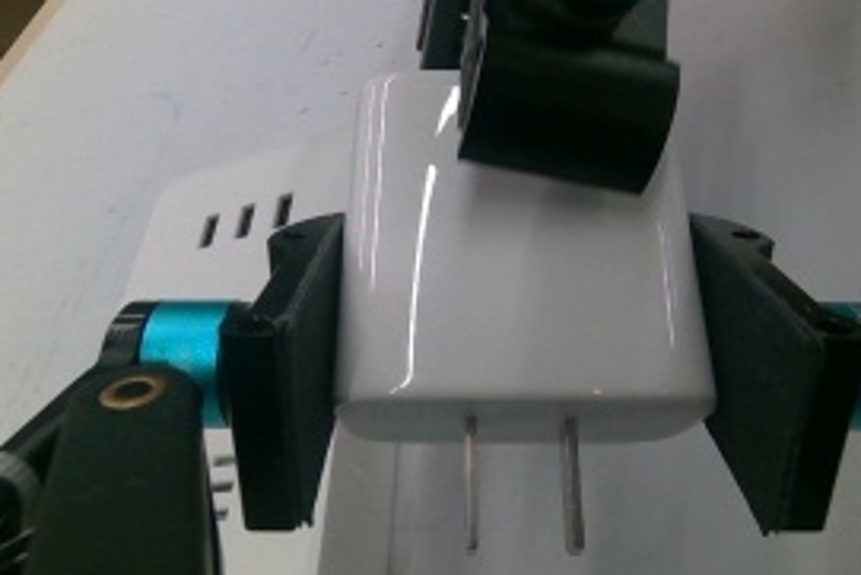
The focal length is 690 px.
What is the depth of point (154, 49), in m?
0.384
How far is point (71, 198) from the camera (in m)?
0.330
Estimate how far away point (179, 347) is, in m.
0.072
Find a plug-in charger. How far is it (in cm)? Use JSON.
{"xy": [522, 316], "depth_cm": 7.9}
